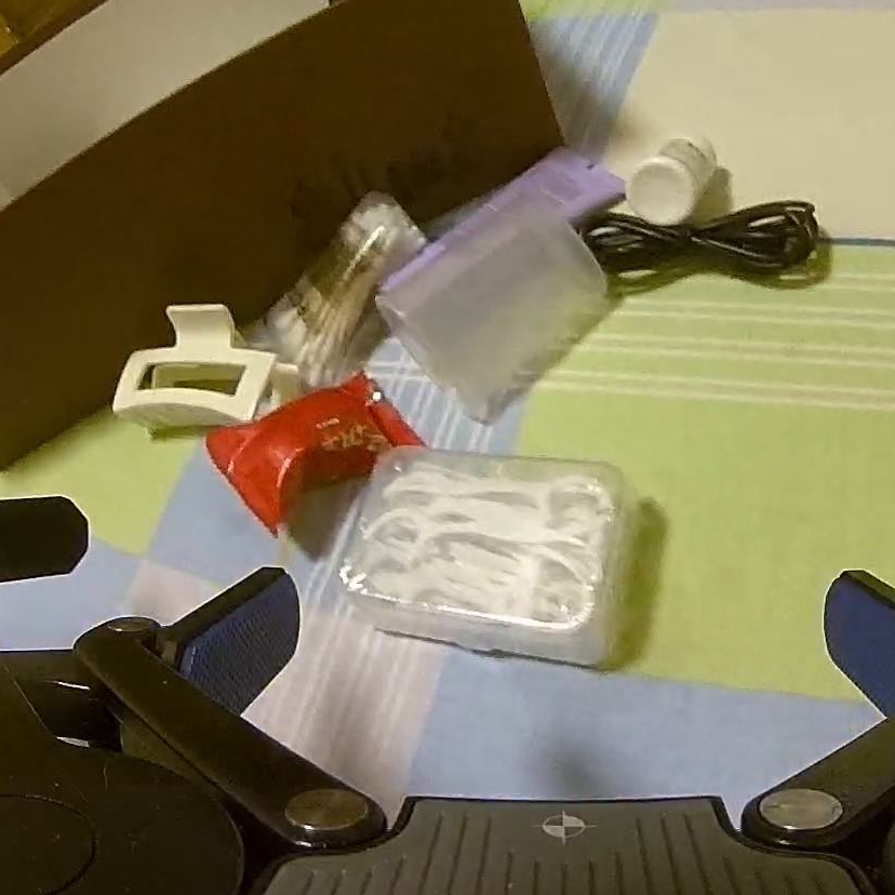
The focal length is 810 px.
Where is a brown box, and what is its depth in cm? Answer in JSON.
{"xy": [218, 176], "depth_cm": 30.0}
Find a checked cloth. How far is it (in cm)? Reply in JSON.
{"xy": [889, 391], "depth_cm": 26.0}
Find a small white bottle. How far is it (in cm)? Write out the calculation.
Location: (672, 176)
Edges: (641, 162), (703, 194)
Span in the image = √((703 - 641)² + (194 - 162)²) = 70 px
Real span ≈ 2.6 cm
Depth = focal length · real span / span in the image = 810 · 2.6 / 70 = 30.1 cm
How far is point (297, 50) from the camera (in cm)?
27.6
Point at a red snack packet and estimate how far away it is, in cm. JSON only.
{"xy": [310, 444], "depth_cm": 27.1}
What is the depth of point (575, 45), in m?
0.420
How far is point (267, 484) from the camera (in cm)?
26.5
